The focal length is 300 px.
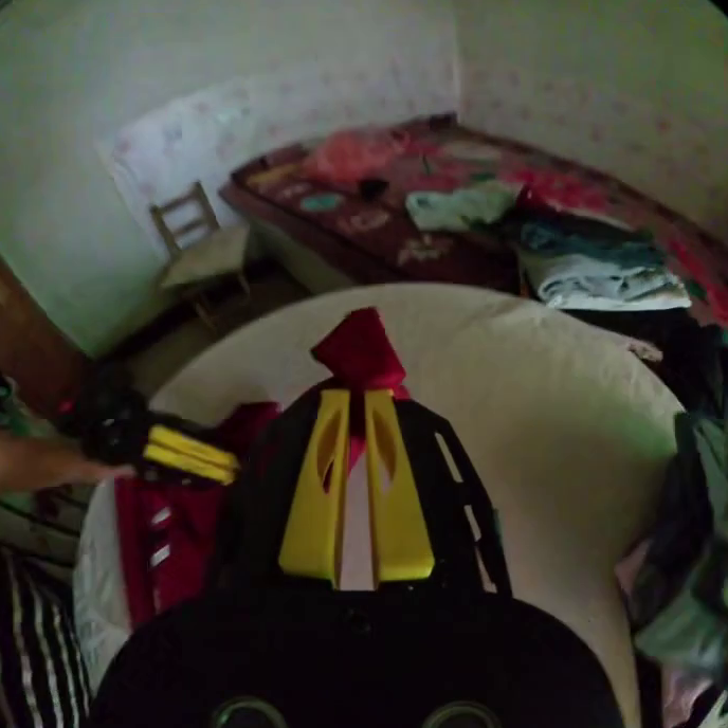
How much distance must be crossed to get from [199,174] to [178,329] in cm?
90.8

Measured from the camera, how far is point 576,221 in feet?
1.391

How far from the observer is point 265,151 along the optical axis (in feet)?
4.451

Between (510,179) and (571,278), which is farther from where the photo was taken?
(510,179)

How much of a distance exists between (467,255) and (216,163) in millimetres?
1420

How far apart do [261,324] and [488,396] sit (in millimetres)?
364

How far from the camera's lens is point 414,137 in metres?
1.624

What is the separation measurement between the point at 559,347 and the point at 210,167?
1.701 metres

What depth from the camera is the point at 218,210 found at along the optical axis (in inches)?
54.46

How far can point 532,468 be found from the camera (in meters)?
0.285

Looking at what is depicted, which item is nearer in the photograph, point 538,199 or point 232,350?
point 232,350

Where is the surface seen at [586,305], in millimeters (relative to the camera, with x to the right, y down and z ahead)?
(372, -106, 415)

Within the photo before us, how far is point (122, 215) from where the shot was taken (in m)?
1.099

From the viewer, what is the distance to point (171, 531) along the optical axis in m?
0.264

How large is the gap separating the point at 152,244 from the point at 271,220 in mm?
801

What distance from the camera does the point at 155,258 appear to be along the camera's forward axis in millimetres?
1349

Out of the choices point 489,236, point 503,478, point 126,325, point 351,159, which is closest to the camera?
point 503,478

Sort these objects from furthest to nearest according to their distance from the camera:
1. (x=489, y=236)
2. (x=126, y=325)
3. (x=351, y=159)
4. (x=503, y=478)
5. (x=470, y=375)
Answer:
(x=126, y=325), (x=351, y=159), (x=489, y=236), (x=470, y=375), (x=503, y=478)

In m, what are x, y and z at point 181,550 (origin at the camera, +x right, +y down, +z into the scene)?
(-0.206, 0.206, 0.252)

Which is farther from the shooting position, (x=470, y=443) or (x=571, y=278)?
(x=571, y=278)

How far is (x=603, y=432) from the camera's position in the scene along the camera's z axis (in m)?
0.294

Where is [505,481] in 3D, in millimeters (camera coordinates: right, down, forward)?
(152, 122, 280)

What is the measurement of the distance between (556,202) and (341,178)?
2.656 ft
